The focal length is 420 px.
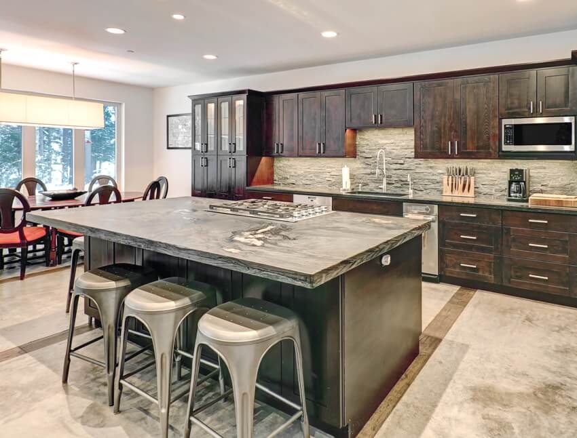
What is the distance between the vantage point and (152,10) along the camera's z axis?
3629 millimetres

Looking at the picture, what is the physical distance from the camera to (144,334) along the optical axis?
268cm

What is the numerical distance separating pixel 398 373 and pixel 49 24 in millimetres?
4385

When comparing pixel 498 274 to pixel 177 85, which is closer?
pixel 498 274

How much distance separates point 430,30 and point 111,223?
350cm

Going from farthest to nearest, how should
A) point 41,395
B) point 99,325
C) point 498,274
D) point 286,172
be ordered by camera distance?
1. point 286,172
2. point 498,274
3. point 99,325
4. point 41,395

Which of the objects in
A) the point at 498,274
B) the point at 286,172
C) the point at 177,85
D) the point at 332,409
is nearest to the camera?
the point at 332,409

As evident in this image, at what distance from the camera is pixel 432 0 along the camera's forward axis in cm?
332

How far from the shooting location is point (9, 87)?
5.88m

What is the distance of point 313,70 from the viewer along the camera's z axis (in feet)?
19.0

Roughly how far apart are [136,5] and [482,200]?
376cm

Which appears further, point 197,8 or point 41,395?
point 197,8

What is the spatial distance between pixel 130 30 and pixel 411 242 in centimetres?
353

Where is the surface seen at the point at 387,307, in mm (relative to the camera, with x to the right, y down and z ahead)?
(535, 476, 2242)

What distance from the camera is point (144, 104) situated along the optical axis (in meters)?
7.73

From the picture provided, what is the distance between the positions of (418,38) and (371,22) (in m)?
0.76

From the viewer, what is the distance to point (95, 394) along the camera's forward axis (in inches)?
88.7

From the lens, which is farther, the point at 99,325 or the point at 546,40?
the point at 546,40

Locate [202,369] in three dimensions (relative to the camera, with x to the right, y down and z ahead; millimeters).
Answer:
(-513, 899, 2492)

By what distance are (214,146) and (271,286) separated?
14.5ft

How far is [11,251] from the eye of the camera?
5.37 metres

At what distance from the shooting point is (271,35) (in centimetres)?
430

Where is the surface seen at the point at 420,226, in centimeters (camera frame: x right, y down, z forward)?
(78, 4, 246)
